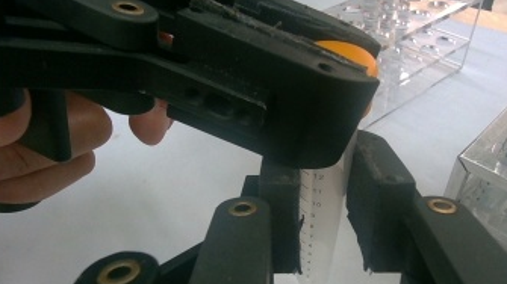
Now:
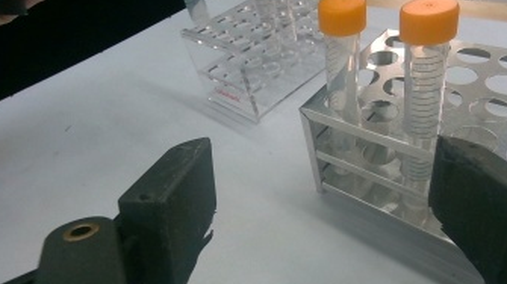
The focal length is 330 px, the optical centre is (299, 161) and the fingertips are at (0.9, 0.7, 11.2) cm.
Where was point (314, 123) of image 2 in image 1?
[473, 176]
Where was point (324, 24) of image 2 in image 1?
out of view
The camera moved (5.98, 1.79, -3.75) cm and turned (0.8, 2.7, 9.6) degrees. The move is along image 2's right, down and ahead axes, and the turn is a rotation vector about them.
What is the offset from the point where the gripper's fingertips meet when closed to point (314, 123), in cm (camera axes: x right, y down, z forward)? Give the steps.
Match in image 1: (473, 176)
Lens distortion: small
Corrected for the turn = (473, 176) rotated by (-0.8, -2.7, -9.6) degrees = (454, 153)
Disparity in x = 454 - 314 = 140 px
Pixels from centre = 454 - 299 = 155 px
Depth = (focal length * move right - pixels from centre * move ahead) / disparity = (330 * 5.98 - 155 * (-3.75)) / 140 = (1973.4 - (-581.25)) / 140 = 2554.65 / 140 = 18.2 cm
Right of the camera = (x - centre x) * depth / focal length = (314 - 299) * 18.2 / 330 = 0.8 cm
Down from the camera = (y - centre y) * depth / focal length = (123 - 161) * 18.2 / 330 = -2.1 cm
From the fingertips = (right, down, depth) - fingertips = (0.8, -2.1, 18.2) - (0.9, 0.7, 11.2) = (-0.1, -2.8, 7.0) cm
Between the fingers? no
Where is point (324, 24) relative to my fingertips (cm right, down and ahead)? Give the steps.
Match in image 1: out of view, so can't triangulate
Depth by eye ~ 14.1 cm
Right of the camera = (x - centre x) * depth / focal length = (324 - 299) * 14.1 / 330 = 1.1 cm
Down from the camera = (y - centre y) * depth / focal length = (24 - 161) * 14.1 / 330 = -5.9 cm
From the fingertips = (right, down, depth) - fingertips = (1.1, -5.9, 14.1) - (0.9, 0.7, 11.2) = (0.2, -6.6, 2.9) cm
Between the fingers? no
